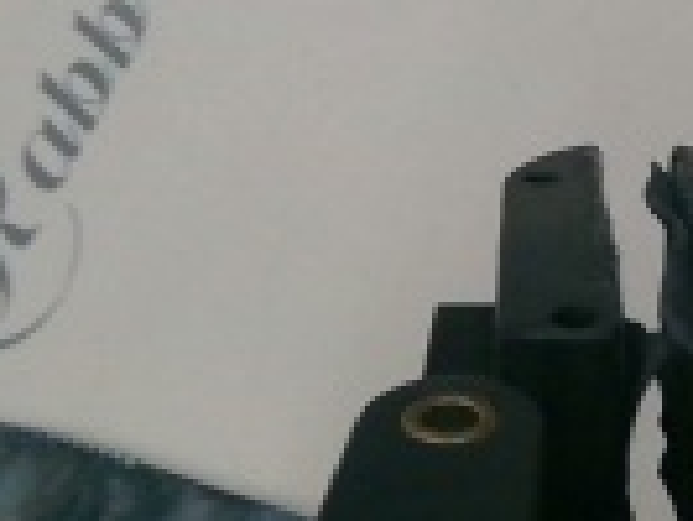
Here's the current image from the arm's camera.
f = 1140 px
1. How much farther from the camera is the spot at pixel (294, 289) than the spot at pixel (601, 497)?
10.0 centimetres
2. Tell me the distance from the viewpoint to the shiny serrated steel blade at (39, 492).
18.0 centimetres
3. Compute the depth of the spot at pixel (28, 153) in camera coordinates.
21.5 centimetres
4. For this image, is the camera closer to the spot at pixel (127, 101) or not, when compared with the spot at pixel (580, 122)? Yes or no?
No
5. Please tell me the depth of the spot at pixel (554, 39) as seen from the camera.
18.2 centimetres
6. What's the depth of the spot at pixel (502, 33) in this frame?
18.6 centimetres
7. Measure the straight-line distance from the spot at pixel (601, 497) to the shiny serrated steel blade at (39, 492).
11.9 centimetres
